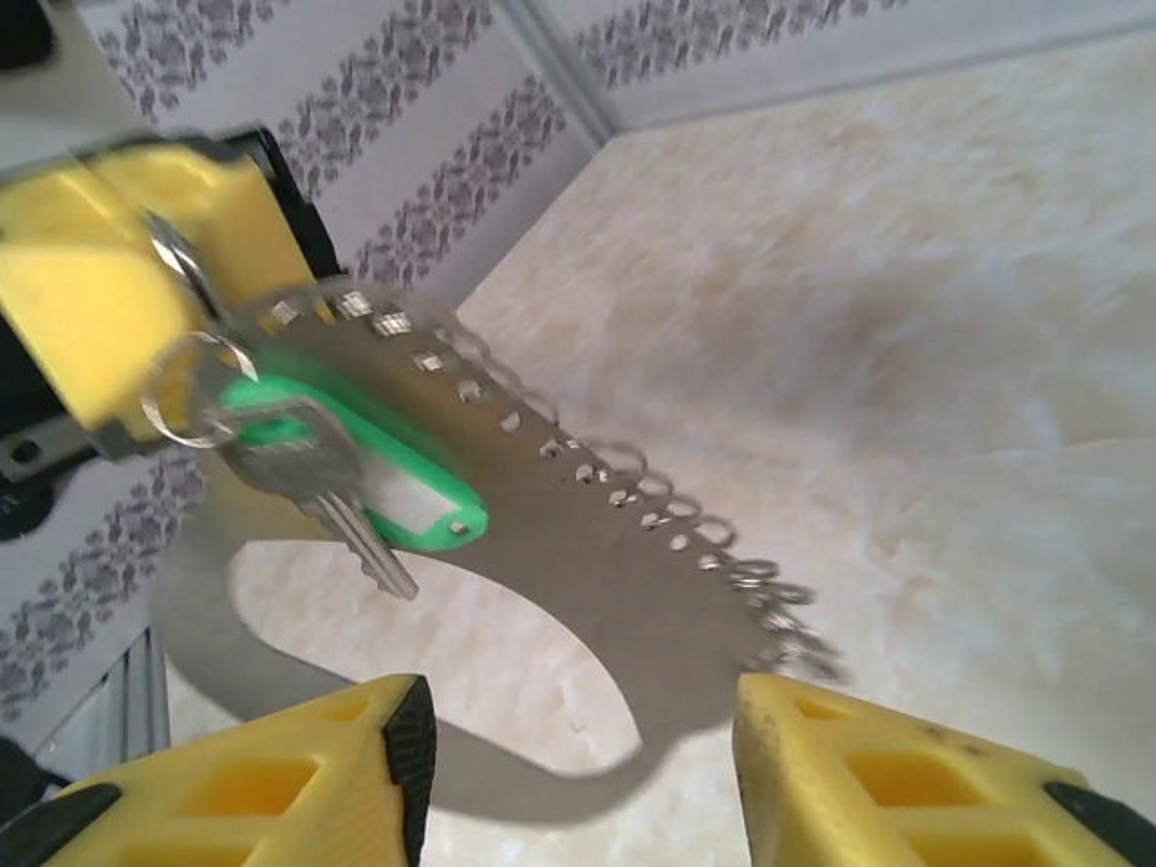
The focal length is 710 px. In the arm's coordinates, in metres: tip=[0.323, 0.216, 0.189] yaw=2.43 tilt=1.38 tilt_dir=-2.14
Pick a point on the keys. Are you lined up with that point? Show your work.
Keys: pixel (353, 479)
Where the gripper would land if it went straight down: below the picture
Offset right in the picture ≈ -0.030 m
Offset up in the picture ≈ 0.041 m
Picture right, in the arm's axes = (cos(yaw), sin(yaw)) = (cos(2.43), sin(2.43)) = (-0.757, 0.653)
Picture up, in the arm's axes = (-sin(yaw), cos(yaw)) = (-0.653, -0.757)
Move = offset right · picture right + offset up · picture up = -0.030 · (-0.757, 0.653) + 0.041 · (-0.653, -0.757) = (-0.004, -0.051) m
Target = tip + move = (0.323, 0.216) + (-0.004, -0.051) = (0.319, 0.165) m
Length of the move = √((-0.004)² + (-0.051)²) = 0.051 m
Lined up (within 0.02 m)? 0.051 ≥ 0.02, so no
